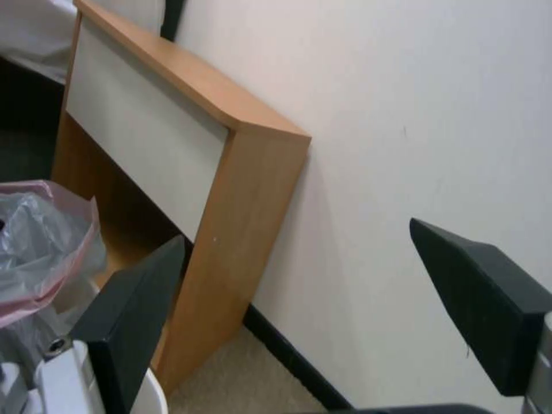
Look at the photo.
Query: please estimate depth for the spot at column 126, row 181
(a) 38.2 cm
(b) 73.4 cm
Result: (b) 73.4 cm
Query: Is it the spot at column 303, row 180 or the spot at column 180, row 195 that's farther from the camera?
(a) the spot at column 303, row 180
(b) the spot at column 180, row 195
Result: (a) the spot at column 303, row 180
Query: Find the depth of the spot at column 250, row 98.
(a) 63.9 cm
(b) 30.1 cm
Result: (a) 63.9 cm
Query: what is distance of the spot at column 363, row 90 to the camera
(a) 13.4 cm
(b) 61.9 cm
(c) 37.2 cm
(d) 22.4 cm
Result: (b) 61.9 cm
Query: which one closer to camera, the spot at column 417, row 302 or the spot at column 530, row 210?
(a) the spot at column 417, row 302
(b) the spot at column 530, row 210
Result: (b) the spot at column 530, row 210
